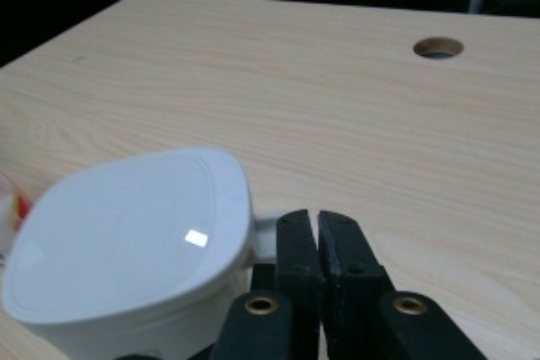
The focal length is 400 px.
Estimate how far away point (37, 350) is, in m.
0.243
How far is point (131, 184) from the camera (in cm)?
15.5
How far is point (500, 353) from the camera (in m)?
0.200
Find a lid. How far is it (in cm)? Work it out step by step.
Position in the image: (131, 242)
Opposite edges: (11, 253), (251, 219)
Span in the image = √((251 − 11)² + (253 − 219)²) = 242 px
Actual span ≈ 8.8 cm
Distance from the camera = focal length × actual span ÷ span in the image = 400 × 8.8 ÷ 242 = 14.5 cm
